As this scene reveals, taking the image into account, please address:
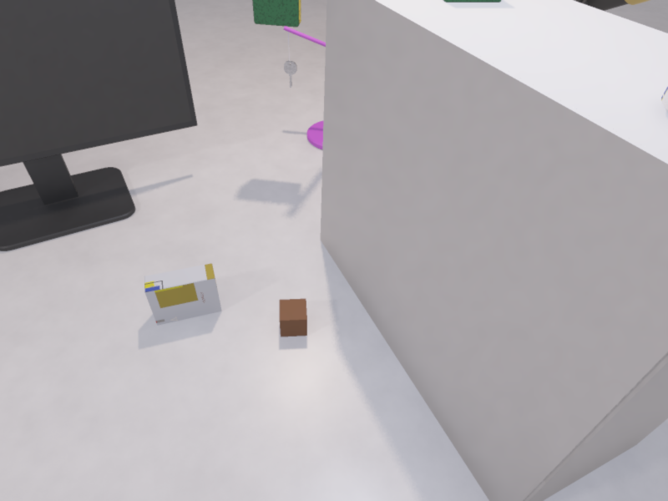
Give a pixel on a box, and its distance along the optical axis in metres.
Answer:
[182,294], 0.589 metres

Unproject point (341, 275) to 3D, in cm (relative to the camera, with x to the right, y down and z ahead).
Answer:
(1.1, 4.0, 69.7)

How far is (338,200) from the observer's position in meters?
0.633

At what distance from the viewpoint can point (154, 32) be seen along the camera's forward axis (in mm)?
689

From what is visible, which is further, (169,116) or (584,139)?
(169,116)

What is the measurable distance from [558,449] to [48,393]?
21.75 inches

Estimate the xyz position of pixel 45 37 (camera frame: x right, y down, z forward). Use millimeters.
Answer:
(-406, -299, 625)

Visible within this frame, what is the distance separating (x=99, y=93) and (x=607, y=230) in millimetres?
731

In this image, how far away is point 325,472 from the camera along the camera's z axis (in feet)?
1.582

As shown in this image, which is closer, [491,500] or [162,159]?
[491,500]

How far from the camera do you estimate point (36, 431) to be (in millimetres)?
501

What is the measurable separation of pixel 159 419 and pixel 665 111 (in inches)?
21.67

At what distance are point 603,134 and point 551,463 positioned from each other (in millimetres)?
265

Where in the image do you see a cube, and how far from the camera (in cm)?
[293, 317], 58.7 cm

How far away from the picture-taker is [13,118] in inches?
26.23

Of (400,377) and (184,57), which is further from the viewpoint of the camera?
(184,57)

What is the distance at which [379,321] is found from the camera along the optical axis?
612mm

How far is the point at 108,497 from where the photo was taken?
45.6 cm

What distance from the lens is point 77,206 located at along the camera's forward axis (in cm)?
77.8
